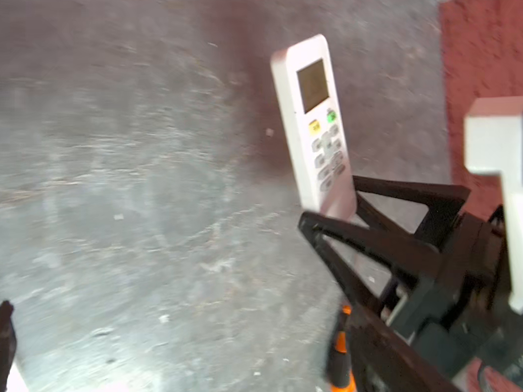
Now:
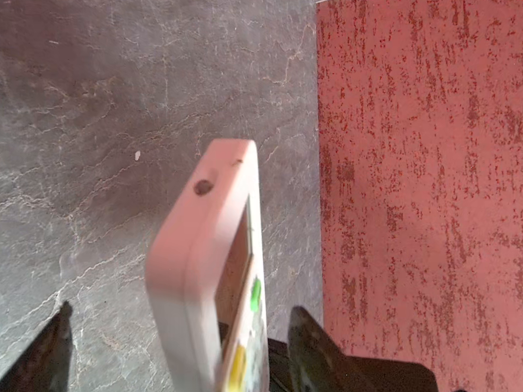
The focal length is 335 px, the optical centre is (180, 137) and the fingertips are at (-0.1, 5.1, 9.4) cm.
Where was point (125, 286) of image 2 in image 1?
[262, 235]
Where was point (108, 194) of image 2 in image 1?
[248, 159]
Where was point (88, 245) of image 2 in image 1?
[235, 195]
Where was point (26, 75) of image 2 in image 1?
[196, 67]
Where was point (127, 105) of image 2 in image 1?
[260, 91]
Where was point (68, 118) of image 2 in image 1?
[221, 98]
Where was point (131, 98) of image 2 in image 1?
[264, 86]
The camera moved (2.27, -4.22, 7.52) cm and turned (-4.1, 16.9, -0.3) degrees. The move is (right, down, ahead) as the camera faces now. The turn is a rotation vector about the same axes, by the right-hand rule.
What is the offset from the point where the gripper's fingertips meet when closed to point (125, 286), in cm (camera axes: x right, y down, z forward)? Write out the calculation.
Same point in image 1: (262, 235)
Lens distortion: small
With the camera's turn undone = (262, 235) rotated by (4.1, -16.9, 0.3) degrees = (161, 207)
Parallax in y = 207 - 286 = -79 px
Pixels from centre = 207 - 137 = 70 px
Depth = (focal length × move down - pixels from centre × move ahead) / parallax = (335 × (-4.22) - 70 × 7.52) / (-79) = (-1413.7 - 526.4) / (-79) = -1940.1 / (-79) = 24.6 cm
Right of the camera ≈ -4.0 cm
Down from the camera ≈ 10.3 cm
Offset = (right, down, depth) - fingertips = (-4.0, 10.3, 24.6) - (-0.1, 5.1, 9.4) = (-3.9, 5.2, 15.2) cm
Between the fingers? no
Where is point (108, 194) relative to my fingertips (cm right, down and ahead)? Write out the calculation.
Same point in image 1: (248, 159)
Lens distortion: small
With the camera's turn undone = (248, 159) rotated by (4.1, -16.9, 0.3) degrees = (148, 135)
Parallax in y = 135 - 194 = -59 px
Pixels from centre = 135 - 137 = -2 px
Depth = (focal length × move down - pixels from centre × move ahead) / parallax = (335 × (-4.22) - (-2) × 7.52) / (-59) = (-1413.7 - (-15.04)) / (-59) = -1398.66 / (-59) = 23.7 cm
Right of the camera ≈ -5.1 cm
Down from the camera ≈ 3.8 cm
Offset = (right, down, depth) - fingertips = (-5.1, 3.8, 23.7) - (-0.1, 5.1, 9.4) = (-5.0, -1.3, 14.3) cm
Between the fingers? no
